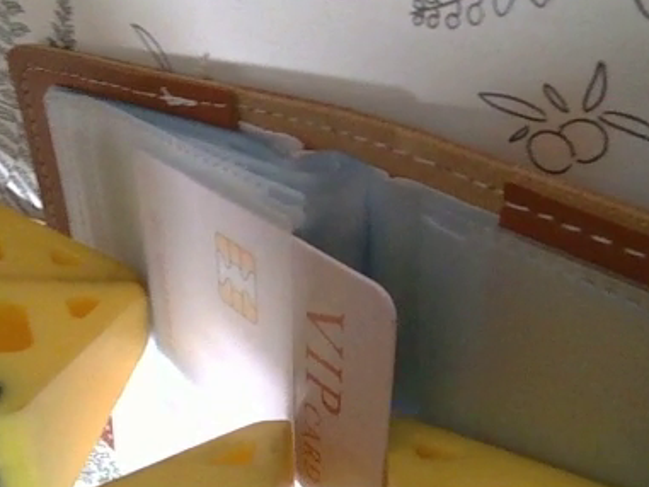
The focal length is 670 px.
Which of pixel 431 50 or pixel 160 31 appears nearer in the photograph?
pixel 431 50

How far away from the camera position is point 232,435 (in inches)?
3.37

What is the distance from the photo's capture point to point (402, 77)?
0.260 feet

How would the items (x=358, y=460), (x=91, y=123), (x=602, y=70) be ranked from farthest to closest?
(x=91, y=123) → (x=358, y=460) → (x=602, y=70)

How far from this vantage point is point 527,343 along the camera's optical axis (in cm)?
7.7

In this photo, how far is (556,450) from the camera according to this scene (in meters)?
0.080

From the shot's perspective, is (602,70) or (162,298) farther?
(162,298)

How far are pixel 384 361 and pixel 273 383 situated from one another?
0.082 feet

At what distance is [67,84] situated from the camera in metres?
0.117

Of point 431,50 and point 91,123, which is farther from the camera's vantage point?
point 91,123

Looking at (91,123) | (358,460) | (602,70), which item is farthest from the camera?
(91,123)

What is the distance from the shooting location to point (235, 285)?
9.4cm

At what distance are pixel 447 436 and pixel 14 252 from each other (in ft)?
0.239

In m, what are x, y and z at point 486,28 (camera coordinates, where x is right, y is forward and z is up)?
(0.017, 0.070, 0.023)

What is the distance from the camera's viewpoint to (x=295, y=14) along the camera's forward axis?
8.4 cm

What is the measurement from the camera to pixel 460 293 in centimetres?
8.0

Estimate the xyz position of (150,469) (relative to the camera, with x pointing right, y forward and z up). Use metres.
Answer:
(-0.020, 0.077, -0.025)

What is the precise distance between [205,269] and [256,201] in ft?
0.065

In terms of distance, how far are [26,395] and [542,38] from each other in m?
0.076

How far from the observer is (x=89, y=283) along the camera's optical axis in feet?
0.359

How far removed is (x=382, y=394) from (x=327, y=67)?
4.1 centimetres

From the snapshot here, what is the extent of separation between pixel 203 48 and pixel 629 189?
0.062 metres

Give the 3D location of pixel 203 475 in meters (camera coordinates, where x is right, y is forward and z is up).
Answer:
(-0.013, 0.075, -0.026)
